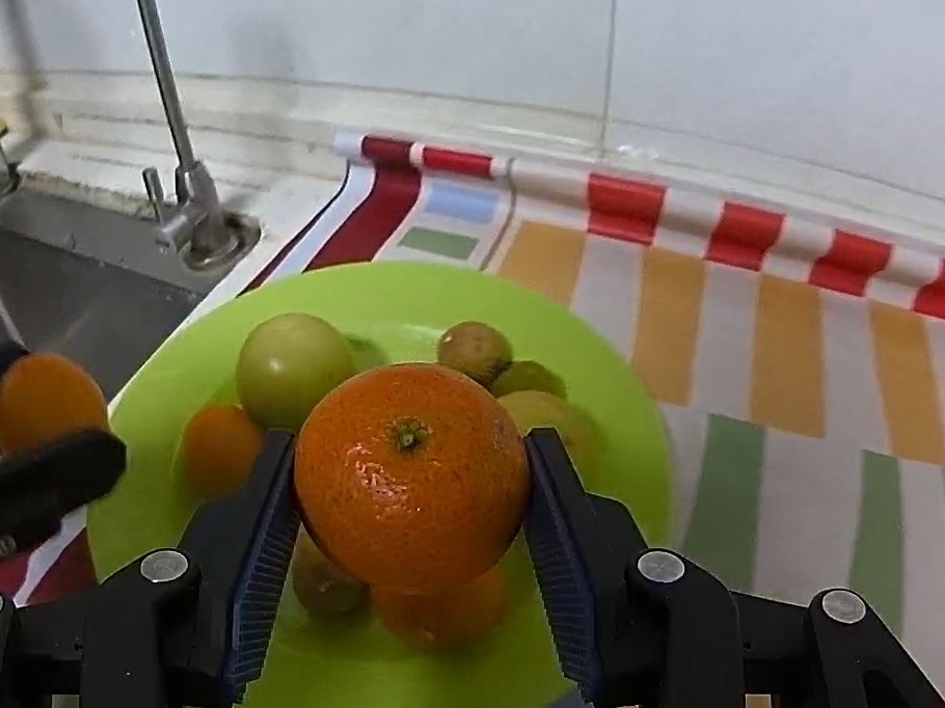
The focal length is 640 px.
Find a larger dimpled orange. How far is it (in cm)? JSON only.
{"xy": [411, 477], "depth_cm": 9.4}
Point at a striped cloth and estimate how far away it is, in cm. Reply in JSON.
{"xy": [920, 442], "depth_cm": 21.7}
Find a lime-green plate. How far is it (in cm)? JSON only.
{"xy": [474, 690], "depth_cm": 15.8}
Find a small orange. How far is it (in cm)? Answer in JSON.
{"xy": [220, 448], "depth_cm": 21.5}
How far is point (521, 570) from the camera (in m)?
0.195
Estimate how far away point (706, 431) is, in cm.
24.1
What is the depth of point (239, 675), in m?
0.067
